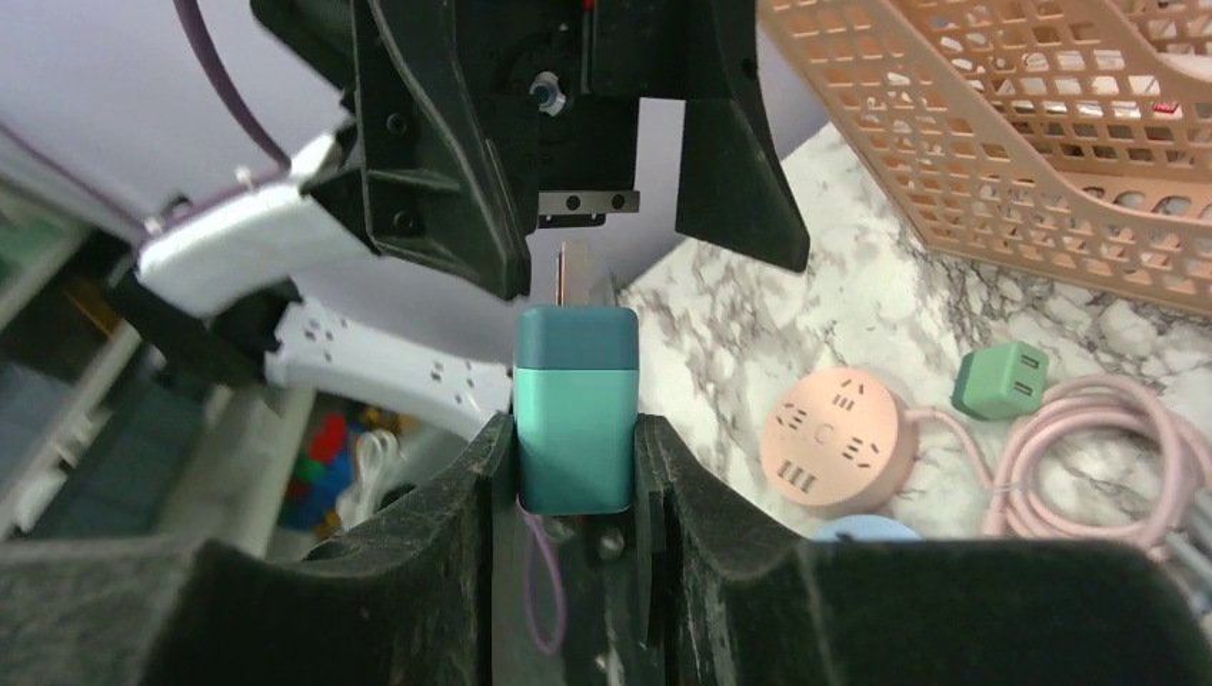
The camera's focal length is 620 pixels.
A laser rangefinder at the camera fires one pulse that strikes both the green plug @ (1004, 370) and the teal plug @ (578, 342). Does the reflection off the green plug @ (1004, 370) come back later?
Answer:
yes
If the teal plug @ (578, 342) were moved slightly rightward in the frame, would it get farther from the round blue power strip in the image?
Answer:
no
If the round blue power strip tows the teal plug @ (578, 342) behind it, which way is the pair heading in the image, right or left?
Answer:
right
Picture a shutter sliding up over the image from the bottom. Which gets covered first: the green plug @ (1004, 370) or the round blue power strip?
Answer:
the round blue power strip
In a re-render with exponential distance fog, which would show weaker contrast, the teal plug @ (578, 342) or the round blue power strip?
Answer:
the round blue power strip
